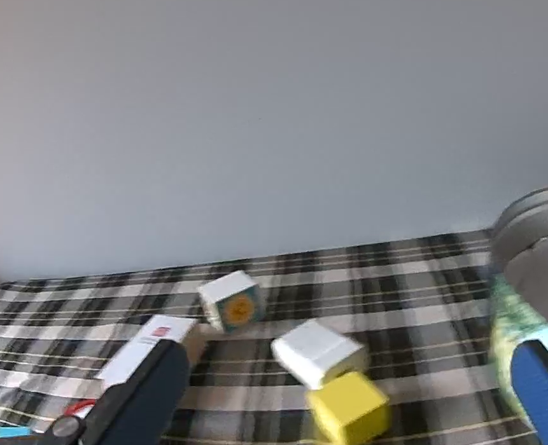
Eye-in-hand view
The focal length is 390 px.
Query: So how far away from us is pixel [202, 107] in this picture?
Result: About 0.350 m
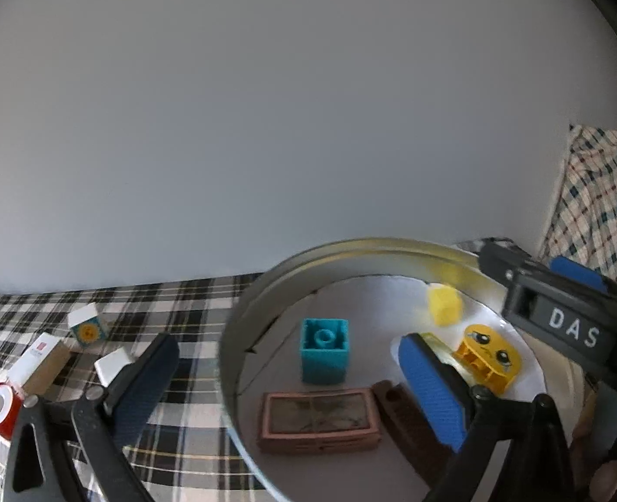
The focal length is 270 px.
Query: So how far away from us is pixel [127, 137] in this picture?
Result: About 0.229 m
